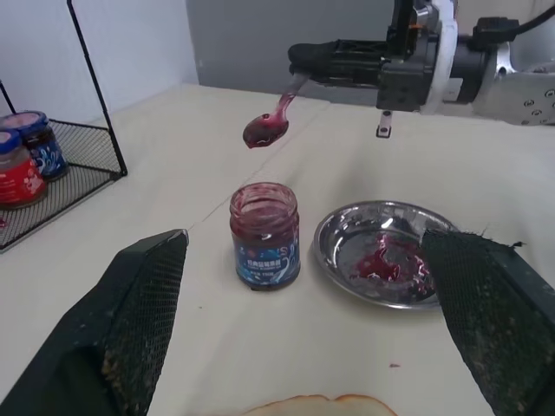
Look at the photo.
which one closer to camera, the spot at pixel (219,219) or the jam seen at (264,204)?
I'd say the jam seen at (264,204).
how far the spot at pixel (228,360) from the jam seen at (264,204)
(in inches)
Just about 4.5 in.
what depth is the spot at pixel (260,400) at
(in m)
0.216 m.
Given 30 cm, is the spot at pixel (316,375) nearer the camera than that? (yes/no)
Yes
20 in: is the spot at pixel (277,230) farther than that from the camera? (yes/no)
No
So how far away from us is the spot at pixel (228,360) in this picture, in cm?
Approximately 24.1 cm.
